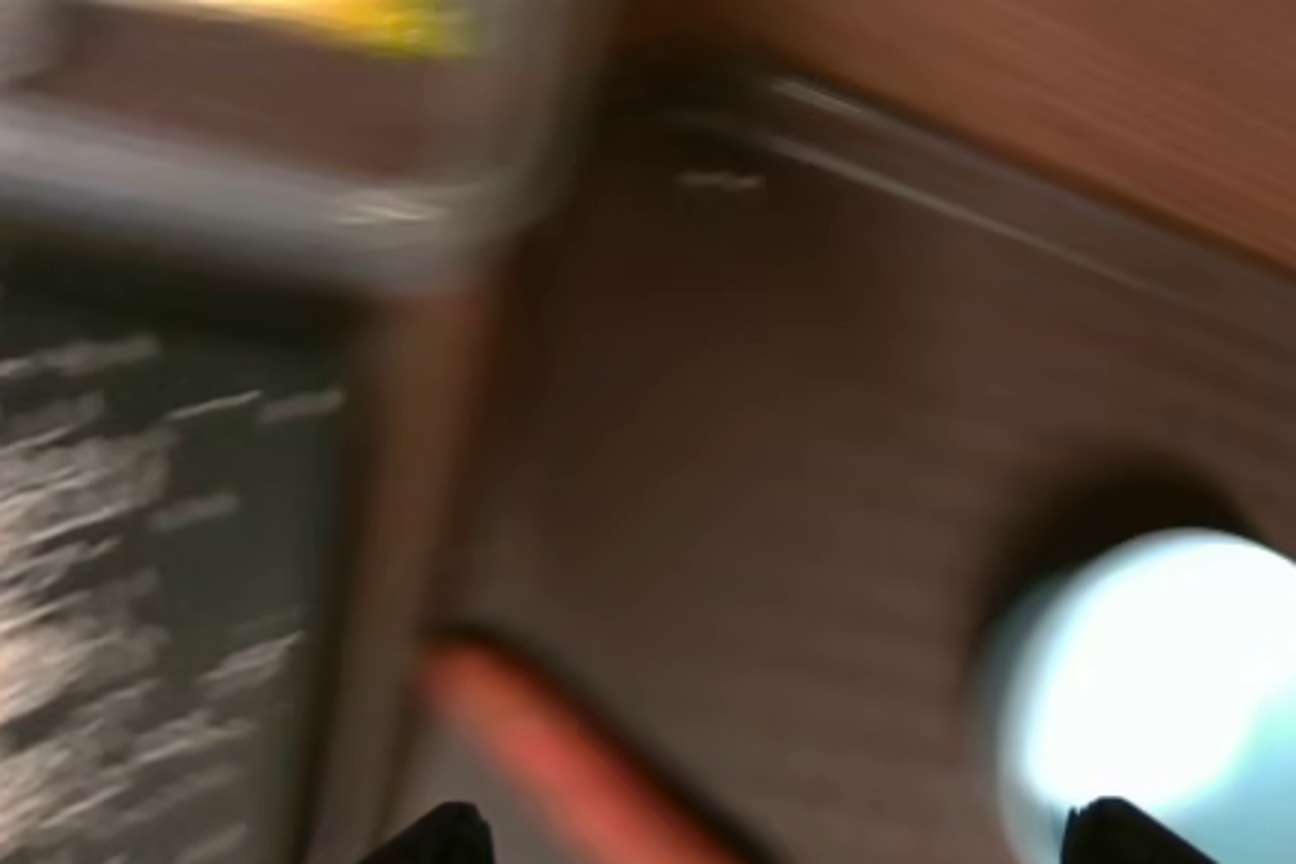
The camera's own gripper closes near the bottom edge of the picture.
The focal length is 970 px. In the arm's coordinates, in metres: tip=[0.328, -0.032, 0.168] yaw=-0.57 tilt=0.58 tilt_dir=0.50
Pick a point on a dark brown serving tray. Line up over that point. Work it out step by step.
Dark brown serving tray: at (856, 335)
Spot straight below the gripper: (577, 657)
Offset right in the image ≈ 0.080 m
Offset up in the image ≈ 0.094 m
Image right, in the arm's axes = (cos(yaw), sin(yaw)) = (cos(-0.57), sin(-0.57)) = (0.842, -0.540)
Image up, in the arm's axes = (-sin(yaw), cos(yaw)) = (0.540, 0.842)
Move = offset right × image right + offset up × image up = 0.080 × (0.842, -0.540) + 0.094 × (0.540, 0.842) = (0.118, 0.036) m
Goal = tip + move = (0.328, -0.032) + (0.118, 0.036) = (0.446, 0.004) m
Distance to move = √(0.118² + 0.036²) = 0.123 m
Lined up before the move (within 0.02 m)? 0.123 ≥ 0.02, so no
